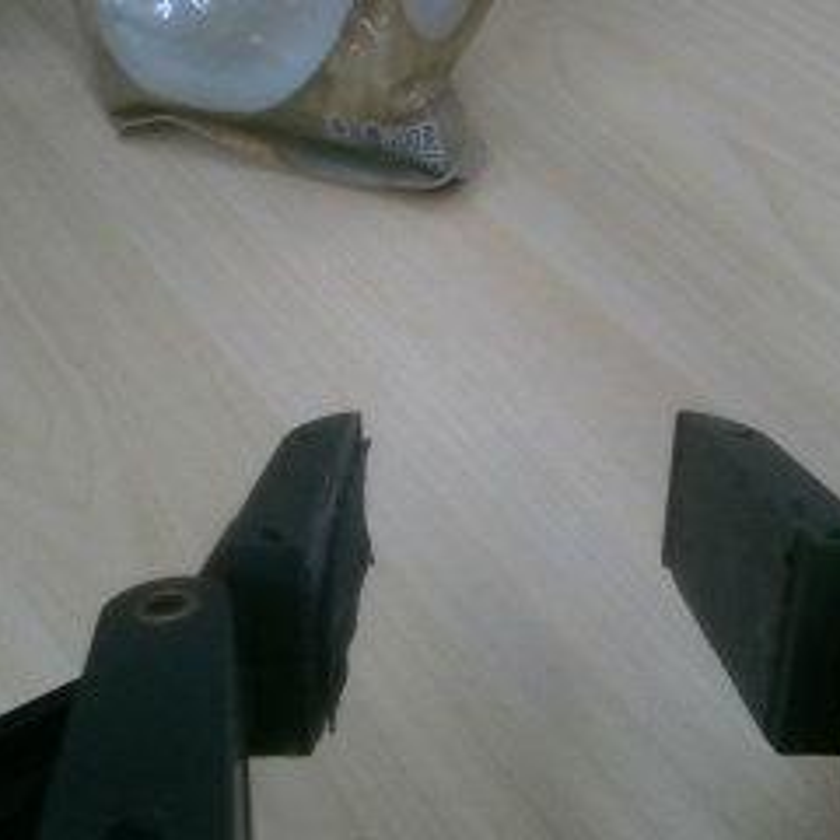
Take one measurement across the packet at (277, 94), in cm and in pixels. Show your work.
Actual span ~ 11.5 cm
Endpoints: (99, 94), (453, 94)
Apparent span = 453 - 99 = 354 px
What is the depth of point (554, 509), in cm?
16.9
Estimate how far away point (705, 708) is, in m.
0.15
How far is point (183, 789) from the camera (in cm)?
4.9
